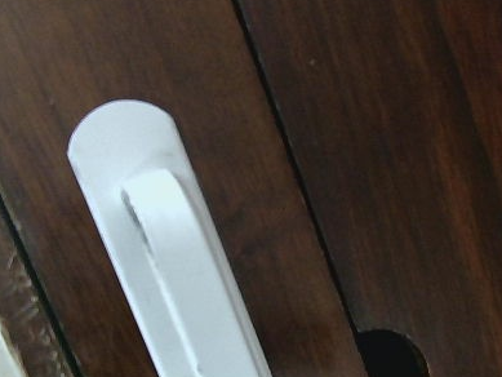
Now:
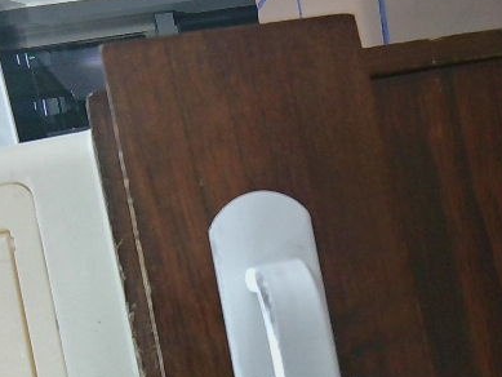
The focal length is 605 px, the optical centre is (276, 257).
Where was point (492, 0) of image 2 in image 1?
out of view
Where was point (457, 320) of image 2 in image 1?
[435, 203]
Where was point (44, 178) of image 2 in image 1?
out of view
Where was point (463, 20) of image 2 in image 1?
out of view
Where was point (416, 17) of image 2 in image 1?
out of view
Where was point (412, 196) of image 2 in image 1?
[359, 39]
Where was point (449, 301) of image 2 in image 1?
[423, 178]
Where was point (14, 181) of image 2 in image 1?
out of view
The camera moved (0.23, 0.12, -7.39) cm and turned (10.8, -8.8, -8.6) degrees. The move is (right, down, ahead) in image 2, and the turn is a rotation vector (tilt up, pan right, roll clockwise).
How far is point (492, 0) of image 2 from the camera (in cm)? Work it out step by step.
Match in image 1: out of view, so can't triangulate
Estimated depth ≈ 30.6 cm
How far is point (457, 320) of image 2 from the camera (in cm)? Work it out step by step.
Match in image 1: (435, 203)
Lens distortion: small
With the camera's turn undone = (435, 203) rotated by (-10.8, 8.8, 8.6) degrees = (538, 351)
Shift in x = 538 − 457 = 81 px
Pixels from centre = 538 − 276 = 262 px
Depth = (focal length × move right − pixels from centre × move ahead) / shift = (605 × 0.23 − 262 × (-7.39)) / 81 = (139.15 − (-1936.18)) / 81 = 2075.33 / 81 = 25.6 cm
